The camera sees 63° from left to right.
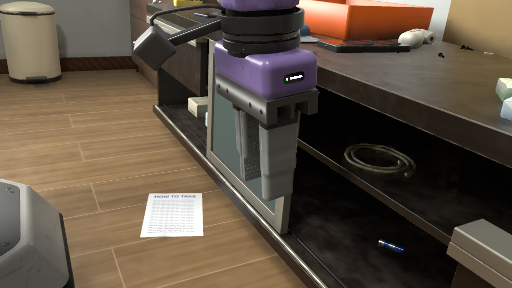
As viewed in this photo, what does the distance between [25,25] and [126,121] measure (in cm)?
80.6

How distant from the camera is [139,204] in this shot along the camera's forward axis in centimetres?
111.9

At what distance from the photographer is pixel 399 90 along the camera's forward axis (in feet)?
1.703

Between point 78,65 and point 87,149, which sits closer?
point 87,149

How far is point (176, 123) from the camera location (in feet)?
4.719

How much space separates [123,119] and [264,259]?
3.401 feet

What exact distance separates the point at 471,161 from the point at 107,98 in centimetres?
162.9

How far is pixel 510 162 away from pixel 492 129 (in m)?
0.035

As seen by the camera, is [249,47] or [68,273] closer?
[249,47]

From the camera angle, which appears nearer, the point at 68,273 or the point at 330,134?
the point at 68,273

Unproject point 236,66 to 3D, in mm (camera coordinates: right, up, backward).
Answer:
(-16, 63, -339)

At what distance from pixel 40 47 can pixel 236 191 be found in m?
1.591

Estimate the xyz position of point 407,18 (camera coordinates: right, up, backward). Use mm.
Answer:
(359, 298, -989)

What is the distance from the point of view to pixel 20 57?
6.738ft

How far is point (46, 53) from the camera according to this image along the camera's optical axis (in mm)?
2101

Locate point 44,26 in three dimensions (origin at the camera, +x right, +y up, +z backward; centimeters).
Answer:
(-104.4, 58.0, -205.7)

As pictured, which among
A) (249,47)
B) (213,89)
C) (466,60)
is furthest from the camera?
(213,89)

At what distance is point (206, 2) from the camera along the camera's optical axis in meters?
1.720

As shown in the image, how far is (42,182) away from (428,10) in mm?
1136

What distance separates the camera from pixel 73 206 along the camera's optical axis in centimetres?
108.8

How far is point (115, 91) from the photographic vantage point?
209.8 cm

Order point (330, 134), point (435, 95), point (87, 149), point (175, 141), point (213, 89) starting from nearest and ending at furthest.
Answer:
point (435, 95) → point (330, 134) → point (213, 89) → point (87, 149) → point (175, 141)

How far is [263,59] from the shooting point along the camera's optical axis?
0.306 meters
